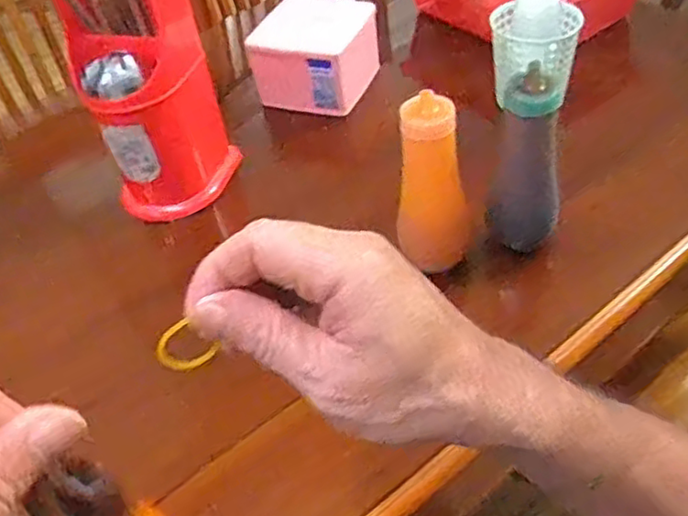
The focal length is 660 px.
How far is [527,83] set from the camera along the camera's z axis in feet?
1.715

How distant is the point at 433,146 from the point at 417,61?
55.0 cm

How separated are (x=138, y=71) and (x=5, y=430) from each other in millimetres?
490

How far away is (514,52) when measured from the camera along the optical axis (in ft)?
2.288

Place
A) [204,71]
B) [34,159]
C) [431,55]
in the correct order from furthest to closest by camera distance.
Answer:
1. [34,159]
2. [431,55]
3. [204,71]

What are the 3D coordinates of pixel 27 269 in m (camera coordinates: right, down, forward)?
(-0.554, 0.020, 1.181)

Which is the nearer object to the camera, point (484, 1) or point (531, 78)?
point (531, 78)

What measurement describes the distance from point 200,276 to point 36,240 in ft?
3.391

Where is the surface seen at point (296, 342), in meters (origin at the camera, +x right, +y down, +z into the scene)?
(-0.018, 0.033, 0.259)

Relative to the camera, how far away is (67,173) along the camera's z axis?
1161 millimetres

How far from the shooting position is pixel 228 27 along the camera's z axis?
3.595 ft

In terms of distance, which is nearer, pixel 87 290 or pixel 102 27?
pixel 102 27

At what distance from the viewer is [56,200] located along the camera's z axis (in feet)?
3.822

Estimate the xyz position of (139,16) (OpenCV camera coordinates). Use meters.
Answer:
(-0.194, -0.231, 0.633)

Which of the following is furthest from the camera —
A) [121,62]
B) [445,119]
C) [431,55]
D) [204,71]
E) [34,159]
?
[34,159]

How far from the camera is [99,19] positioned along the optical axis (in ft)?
2.060

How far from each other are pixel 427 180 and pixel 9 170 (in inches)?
33.59

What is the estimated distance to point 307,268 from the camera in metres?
0.253

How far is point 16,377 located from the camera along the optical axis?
1204 mm

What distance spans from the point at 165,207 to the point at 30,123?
20.19 inches

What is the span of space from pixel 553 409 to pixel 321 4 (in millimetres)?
649

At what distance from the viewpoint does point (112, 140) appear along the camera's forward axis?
0.664 metres

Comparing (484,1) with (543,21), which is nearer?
(543,21)
